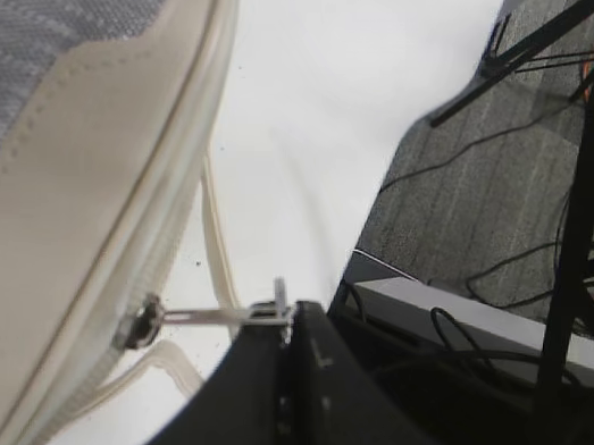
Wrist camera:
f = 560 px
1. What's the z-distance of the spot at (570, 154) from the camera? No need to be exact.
128 cm.
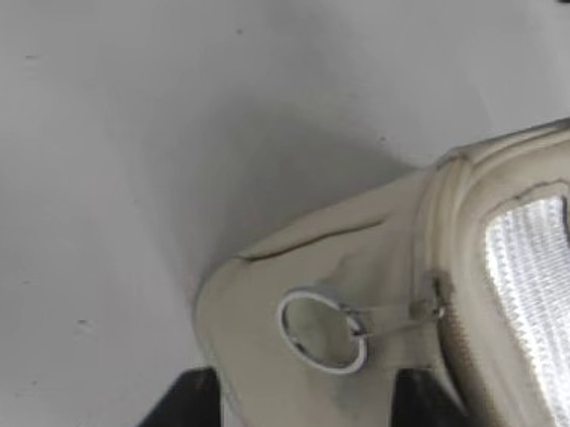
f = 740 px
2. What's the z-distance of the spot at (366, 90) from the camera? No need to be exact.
39 cm.
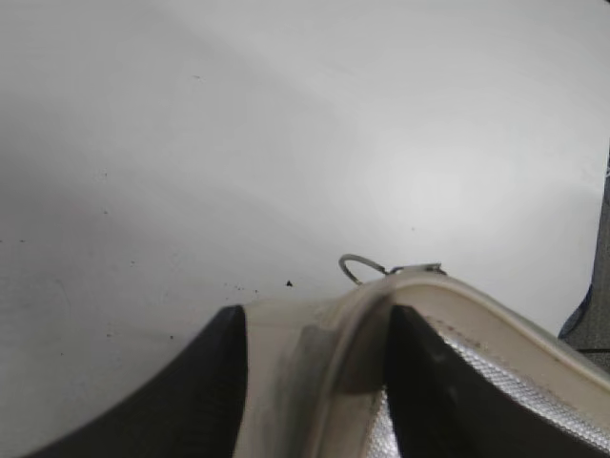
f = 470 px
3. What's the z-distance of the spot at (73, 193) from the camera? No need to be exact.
24 cm.
